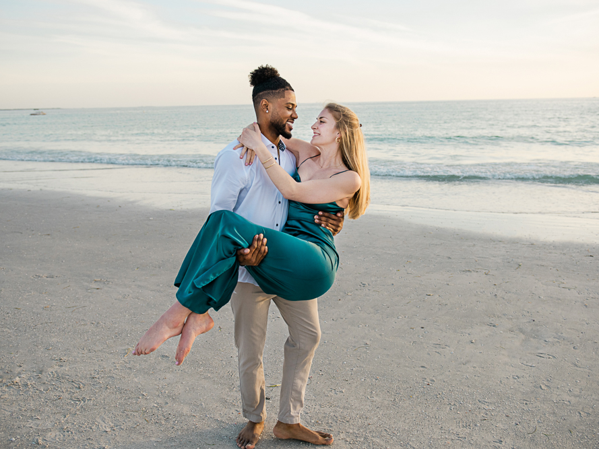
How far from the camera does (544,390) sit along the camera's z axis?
10.3ft

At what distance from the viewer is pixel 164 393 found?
3.01 meters

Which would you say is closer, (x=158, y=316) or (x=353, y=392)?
(x=353, y=392)

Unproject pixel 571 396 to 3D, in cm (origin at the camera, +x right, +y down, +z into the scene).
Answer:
(184, 117, 309)

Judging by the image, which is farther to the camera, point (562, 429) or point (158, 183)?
point (158, 183)

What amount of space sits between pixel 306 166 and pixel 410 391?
1.73 metres

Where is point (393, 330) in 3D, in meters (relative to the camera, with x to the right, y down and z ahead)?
(0.84, 0.94, 3.98)

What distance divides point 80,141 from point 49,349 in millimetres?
30097

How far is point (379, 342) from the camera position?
379 cm

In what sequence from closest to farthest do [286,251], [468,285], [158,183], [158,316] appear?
1. [286,251]
2. [158,316]
3. [468,285]
4. [158,183]

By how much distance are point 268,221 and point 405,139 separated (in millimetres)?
28194

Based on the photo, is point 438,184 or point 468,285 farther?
point 438,184

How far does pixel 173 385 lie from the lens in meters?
3.11

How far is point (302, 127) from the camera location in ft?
128

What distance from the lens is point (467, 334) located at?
12.8 feet

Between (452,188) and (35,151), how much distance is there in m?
20.5

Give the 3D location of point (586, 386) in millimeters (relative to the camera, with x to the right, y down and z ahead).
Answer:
(2019, 1139, 3201)

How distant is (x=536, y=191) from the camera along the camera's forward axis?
39.0 ft

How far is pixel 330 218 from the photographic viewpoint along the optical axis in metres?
2.56

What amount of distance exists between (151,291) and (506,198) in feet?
30.0

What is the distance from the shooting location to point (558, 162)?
17.6 meters

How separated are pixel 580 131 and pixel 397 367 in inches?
1319

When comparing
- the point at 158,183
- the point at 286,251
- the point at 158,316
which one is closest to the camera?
the point at 286,251
